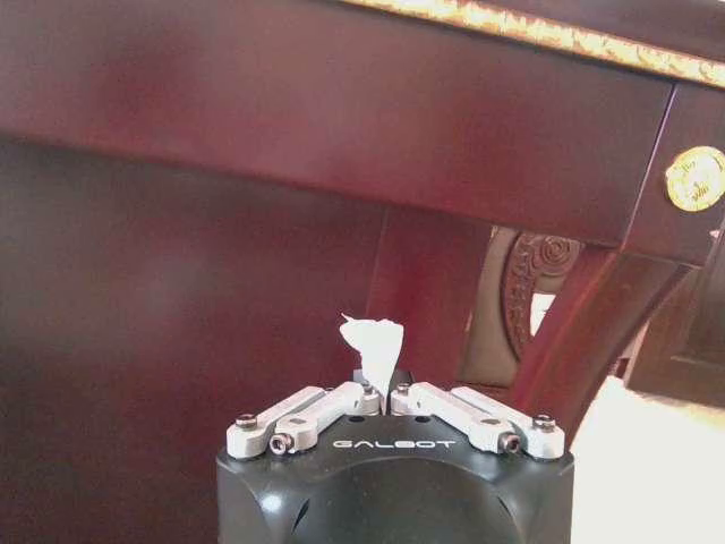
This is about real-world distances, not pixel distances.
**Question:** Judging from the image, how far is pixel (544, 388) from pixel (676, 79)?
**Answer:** roughly 25.4 centimeters

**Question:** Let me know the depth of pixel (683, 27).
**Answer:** roughly 27.8 centimeters

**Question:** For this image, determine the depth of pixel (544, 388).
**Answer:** roughly 38.8 centimeters

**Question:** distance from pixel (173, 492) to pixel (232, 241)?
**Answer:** roughly 41.1 centimeters

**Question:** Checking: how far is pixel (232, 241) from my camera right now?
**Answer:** roughly 60.5 centimeters

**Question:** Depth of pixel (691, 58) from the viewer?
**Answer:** roughly 28.4 centimeters

